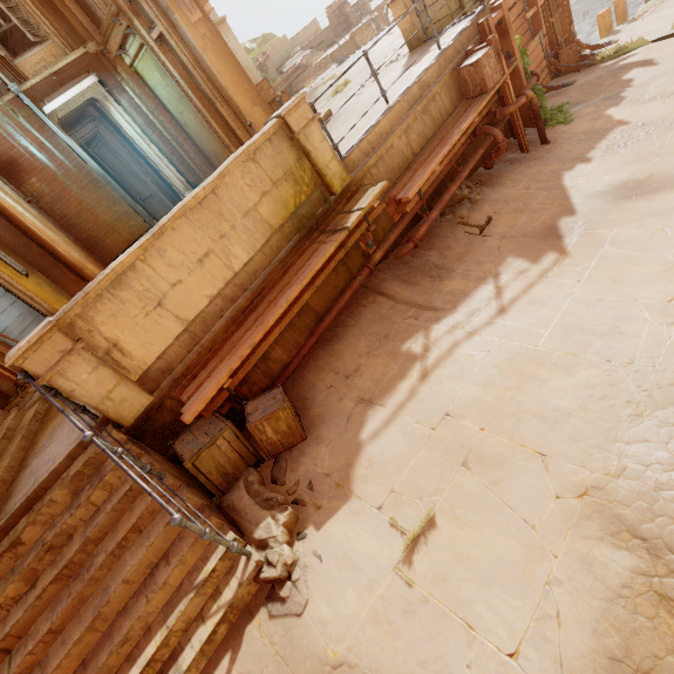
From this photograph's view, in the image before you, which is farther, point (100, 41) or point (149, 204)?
point (149, 204)

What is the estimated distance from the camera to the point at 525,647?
2.74m

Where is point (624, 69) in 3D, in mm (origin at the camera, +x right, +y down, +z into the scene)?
(8223, -7650, 10561)

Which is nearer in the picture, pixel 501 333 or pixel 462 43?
pixel 501 333

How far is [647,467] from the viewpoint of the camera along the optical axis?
3133 millimetres

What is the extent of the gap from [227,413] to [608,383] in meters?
4.91

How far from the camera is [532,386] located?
428 cm

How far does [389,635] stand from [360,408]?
2.49m

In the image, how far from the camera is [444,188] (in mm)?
7983

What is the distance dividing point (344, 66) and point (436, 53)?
42.3 feet

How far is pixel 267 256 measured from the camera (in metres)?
5.89

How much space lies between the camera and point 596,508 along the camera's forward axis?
10.3 feet

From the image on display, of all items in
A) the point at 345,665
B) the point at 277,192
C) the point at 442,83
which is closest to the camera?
the point at 345,665

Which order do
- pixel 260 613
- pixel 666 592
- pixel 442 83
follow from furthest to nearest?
pixel 442 83, pixel 260 613, pixel 666 592

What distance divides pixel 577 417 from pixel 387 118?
6.09 meters

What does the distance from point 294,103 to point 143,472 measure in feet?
17.7

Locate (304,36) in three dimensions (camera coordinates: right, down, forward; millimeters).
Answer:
(-2956, -27399, 34216)

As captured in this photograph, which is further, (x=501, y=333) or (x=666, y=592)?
(x=501, y=333)

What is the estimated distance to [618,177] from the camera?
6833 mm

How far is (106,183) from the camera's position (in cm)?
1056

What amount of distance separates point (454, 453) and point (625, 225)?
4.77 m

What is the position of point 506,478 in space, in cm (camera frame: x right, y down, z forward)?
(168, 139, 366)

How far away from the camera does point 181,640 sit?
364 cm
